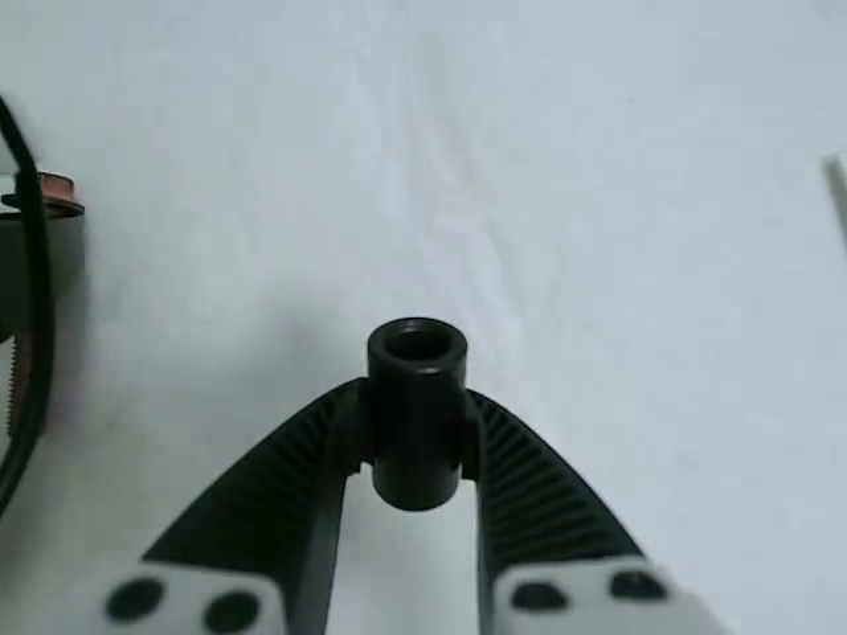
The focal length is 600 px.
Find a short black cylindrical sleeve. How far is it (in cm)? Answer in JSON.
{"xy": [417, 398], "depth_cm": 11.4}
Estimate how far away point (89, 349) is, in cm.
17.5
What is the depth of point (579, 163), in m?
0.176
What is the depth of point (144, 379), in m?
0.173
